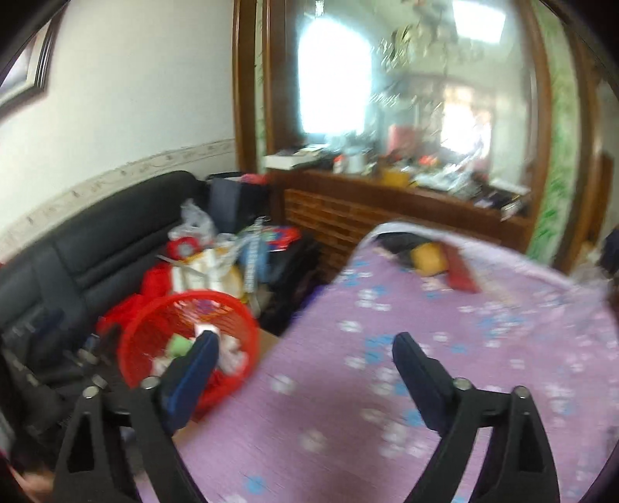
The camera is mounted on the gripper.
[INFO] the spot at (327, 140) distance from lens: 105.2 cm
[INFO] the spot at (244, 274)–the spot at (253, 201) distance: 42.8 cm
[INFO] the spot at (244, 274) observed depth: 87.2 cm
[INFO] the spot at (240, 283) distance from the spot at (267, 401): 60.2 cm
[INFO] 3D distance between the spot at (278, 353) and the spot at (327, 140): 106.6 cm
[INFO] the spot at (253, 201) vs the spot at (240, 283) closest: the spot at (240, 283)
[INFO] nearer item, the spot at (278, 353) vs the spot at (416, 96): the spot at (278, 353)
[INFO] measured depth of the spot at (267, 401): 24.1 cm
